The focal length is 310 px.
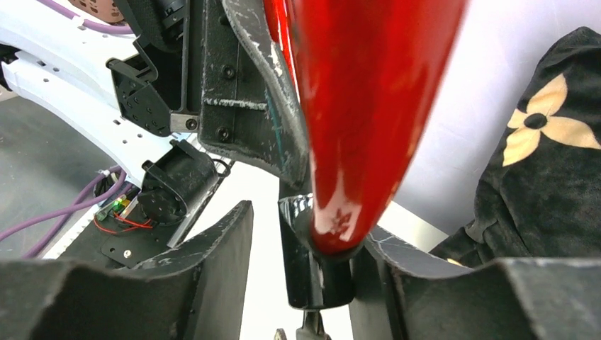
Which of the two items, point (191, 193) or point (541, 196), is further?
point (541, 196)

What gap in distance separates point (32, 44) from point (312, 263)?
36.4cm

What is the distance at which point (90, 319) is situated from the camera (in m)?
0.039

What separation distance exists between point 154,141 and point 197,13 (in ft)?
0.841

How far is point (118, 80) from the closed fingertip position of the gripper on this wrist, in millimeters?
216

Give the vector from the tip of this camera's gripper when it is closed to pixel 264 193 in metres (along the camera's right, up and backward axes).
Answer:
(-0.063, -0.025, -0.429)

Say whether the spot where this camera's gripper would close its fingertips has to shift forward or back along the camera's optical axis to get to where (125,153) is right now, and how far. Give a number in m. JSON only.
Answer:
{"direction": "forward", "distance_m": 0.205}

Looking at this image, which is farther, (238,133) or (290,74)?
(238,133)

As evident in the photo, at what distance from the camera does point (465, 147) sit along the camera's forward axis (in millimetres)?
595

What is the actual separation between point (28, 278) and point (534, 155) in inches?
23.55

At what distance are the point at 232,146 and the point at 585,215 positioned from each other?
20.05 inches

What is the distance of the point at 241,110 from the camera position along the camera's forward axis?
14.5 cm

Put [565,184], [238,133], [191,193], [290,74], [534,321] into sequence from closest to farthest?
1. [534,321]
2. [290,74]
3. [238,133]
4. [191,193]
5. [565,184]

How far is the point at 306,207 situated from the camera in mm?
107

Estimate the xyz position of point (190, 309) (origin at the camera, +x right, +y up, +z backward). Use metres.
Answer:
(-0.023, -0.029, -0.064)

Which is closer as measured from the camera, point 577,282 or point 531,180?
point 577,282

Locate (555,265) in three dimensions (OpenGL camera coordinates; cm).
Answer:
(2.9, -1.1, -3.5)

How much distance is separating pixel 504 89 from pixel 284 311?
0.505 metres

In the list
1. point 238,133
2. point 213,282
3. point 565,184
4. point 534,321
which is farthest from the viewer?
point 565,184

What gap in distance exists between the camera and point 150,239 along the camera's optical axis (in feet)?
1.449

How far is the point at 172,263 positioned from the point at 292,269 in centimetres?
4.7

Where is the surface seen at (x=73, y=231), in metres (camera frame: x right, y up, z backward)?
(-0.307, -0.082, -0.413)

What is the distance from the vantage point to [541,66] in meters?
0.416

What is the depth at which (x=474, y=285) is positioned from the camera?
0.041 meters

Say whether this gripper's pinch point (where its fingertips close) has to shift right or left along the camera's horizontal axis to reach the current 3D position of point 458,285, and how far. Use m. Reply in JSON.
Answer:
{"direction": "right", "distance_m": 0.025}

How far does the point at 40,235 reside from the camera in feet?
1.297

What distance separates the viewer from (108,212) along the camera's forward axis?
1.425 feet
